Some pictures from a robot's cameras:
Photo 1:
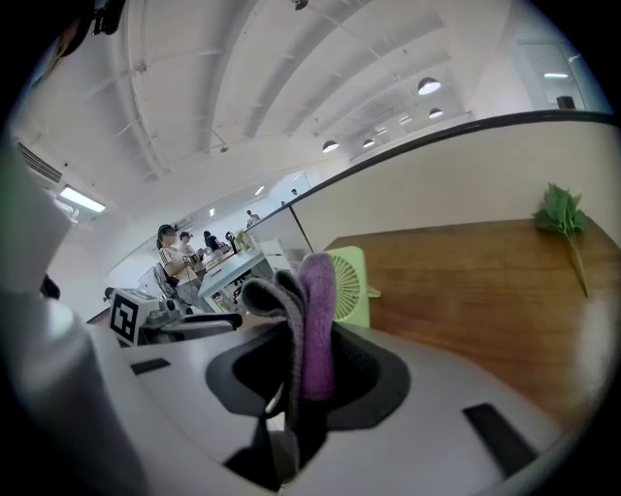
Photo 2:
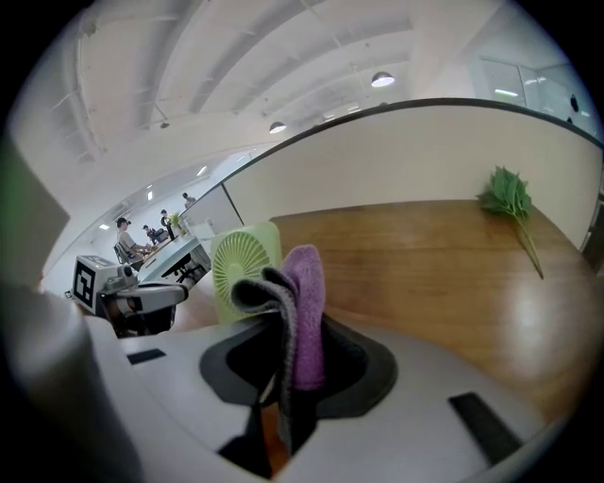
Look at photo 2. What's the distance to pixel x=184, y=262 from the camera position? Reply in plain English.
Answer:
Judging by eye, pixel x=184, y=262 is 193.3 cm from the camera.
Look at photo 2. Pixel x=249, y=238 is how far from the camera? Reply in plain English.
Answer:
The camera sees pixel x=249, y=238 at a depth of 16.6 cm.
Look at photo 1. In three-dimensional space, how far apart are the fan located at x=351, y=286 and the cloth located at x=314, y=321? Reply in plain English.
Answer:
The distance separating the fan located at x=351, y=286 and the cloth located at x=314, y=321 is roughly 14.0 cm.
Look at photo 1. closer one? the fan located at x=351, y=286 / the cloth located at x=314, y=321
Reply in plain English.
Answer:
Looking at the fan located at x=351, y=286 and the cloth located at x=314, y=321, the camera sits closer to the cloth.
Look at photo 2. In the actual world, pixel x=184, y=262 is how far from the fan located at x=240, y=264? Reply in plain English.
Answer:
Measured in 3D, the distance from pixel x=184, y=262 to the fan located at x=240, y=264 is 260.9 cm.
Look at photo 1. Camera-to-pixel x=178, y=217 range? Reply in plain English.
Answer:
Pixel x=178, y=217 appears at a camera distance of 293.1 cm.
